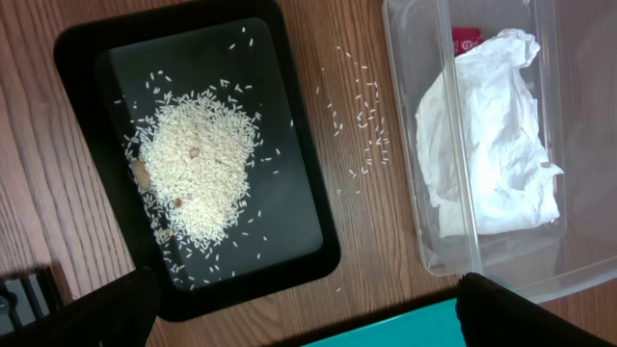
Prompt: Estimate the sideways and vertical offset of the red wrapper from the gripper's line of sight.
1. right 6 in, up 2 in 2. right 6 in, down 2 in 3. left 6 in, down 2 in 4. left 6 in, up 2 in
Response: 1. right 6 in, up 2 in

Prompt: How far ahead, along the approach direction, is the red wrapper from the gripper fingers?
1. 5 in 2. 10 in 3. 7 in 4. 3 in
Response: 2. 10 in

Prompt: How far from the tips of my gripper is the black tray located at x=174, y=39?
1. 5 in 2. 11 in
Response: 2. 11 in

